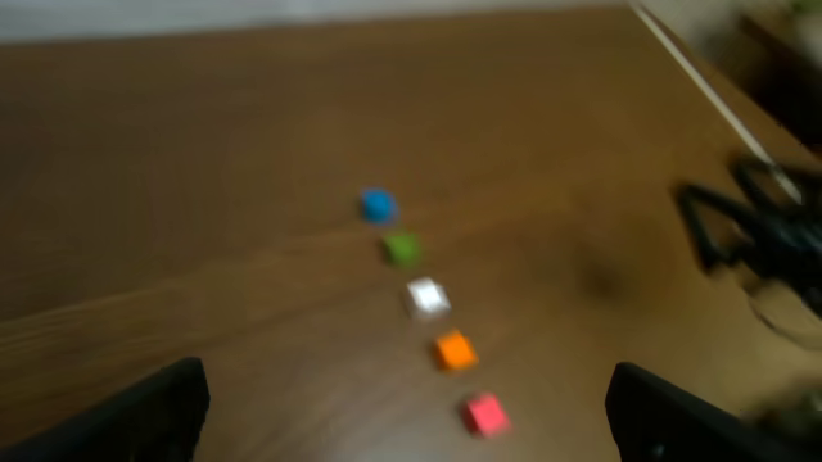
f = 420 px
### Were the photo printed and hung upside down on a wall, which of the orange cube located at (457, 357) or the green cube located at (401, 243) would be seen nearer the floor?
the green cube

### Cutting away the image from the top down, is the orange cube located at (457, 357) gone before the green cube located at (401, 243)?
no

